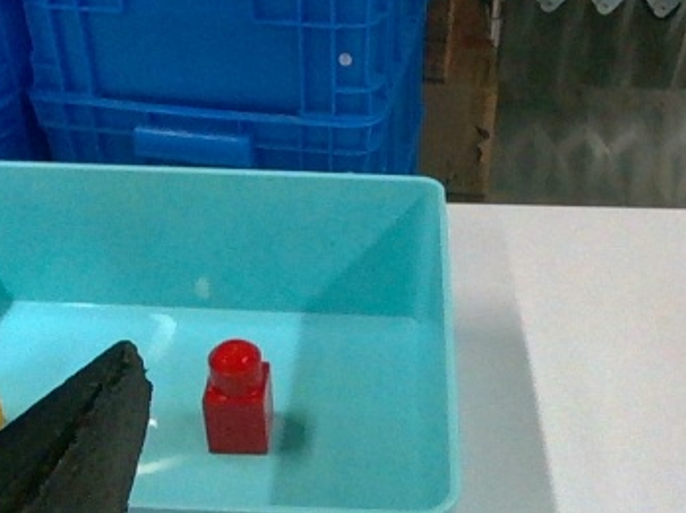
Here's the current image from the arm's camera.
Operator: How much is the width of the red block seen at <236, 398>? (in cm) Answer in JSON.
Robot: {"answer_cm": 3.2}
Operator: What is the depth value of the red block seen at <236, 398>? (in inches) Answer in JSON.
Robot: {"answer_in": 15.2}
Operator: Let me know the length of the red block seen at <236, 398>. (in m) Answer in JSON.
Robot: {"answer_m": 0.060}
